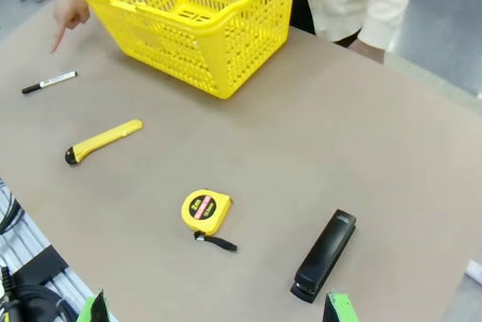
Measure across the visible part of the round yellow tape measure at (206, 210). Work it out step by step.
True size ≈ 7.2 cm
Opposite edges: (204, 190), (210, 241)
Size in the image = √((210 − 204)² + (241 − 190)²) = 51 px
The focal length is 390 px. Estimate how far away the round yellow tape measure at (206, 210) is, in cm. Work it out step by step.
Distance = focal length × true size / size in the image = 390 × 7.2 / 51 = 55.1 cm
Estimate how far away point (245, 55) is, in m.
0.596
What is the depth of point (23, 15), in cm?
287.4
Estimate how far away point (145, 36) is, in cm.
61.3
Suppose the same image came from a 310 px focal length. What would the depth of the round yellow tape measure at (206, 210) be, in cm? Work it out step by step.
Distance = focal length × true size / size in the image = 310 × 7.2 / 51 = 43.8 cm
